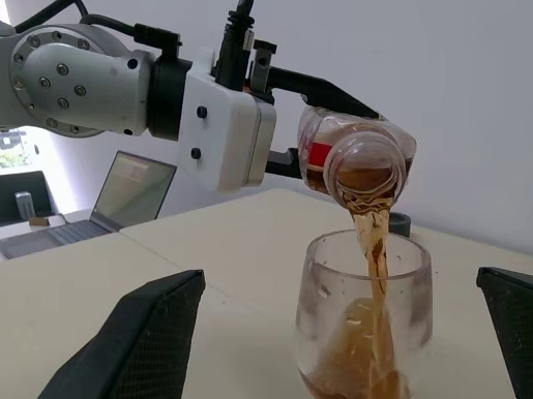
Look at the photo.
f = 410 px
### What's the actual width across the bottle at pixel (355, 158)?
(A) 8.7 centimetres
(B) 5.7 centimetres
(B) 5.7 centimetres

### Does the laptop at pixel (137, 184) or the bottle at pixel (355, 158) sit farther from the camera?
(A) the bottle
(B) the laptop
(B) the laptop

